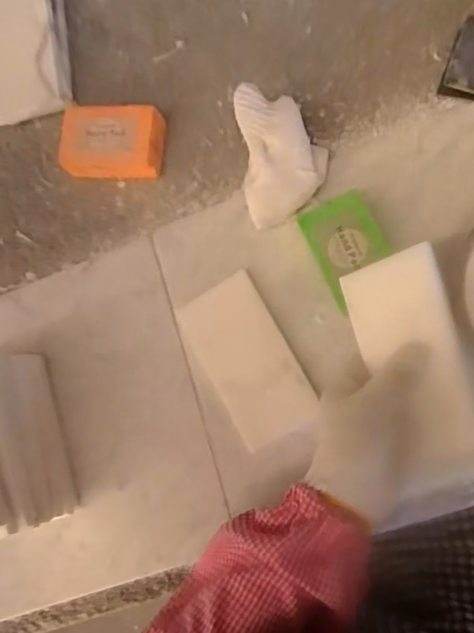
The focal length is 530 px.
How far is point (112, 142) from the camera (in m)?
0.49
